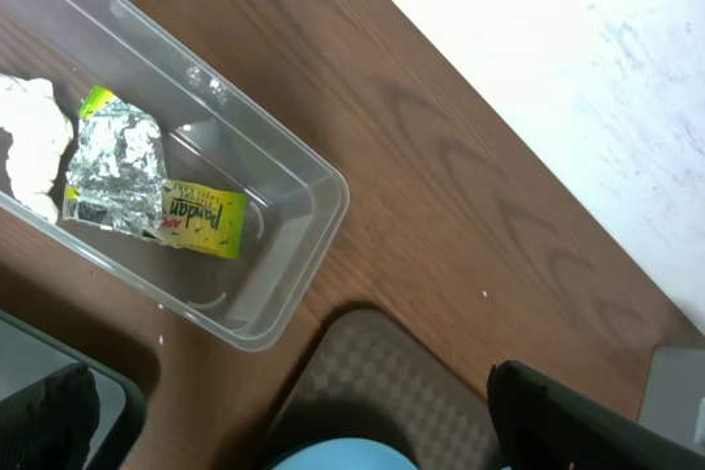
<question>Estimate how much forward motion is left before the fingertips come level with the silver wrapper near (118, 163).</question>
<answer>21 centimetres</answer>
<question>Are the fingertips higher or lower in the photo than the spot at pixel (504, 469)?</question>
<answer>Higher</answer>
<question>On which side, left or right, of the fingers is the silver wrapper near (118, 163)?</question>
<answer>Left</answer>
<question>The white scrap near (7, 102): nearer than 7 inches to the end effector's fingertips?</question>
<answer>No</answer>
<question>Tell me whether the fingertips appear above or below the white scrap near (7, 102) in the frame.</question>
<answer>Below</answer>
